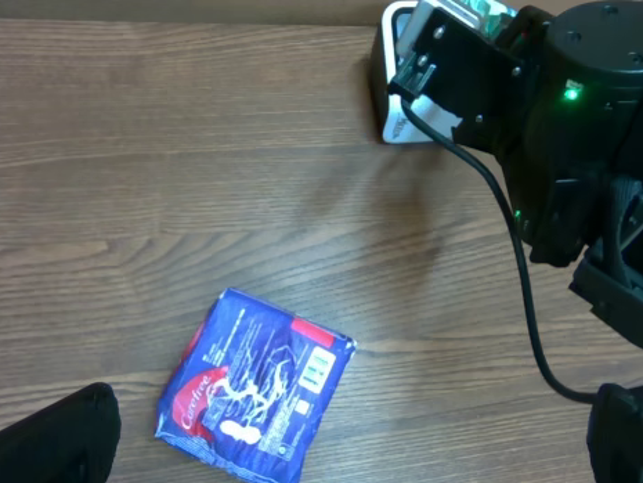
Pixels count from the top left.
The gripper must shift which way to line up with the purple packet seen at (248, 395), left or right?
left

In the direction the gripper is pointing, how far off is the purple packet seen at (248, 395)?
186 millimetres

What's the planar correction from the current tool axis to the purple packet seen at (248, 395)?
left by 74 millimetres, down by 175 millimetres

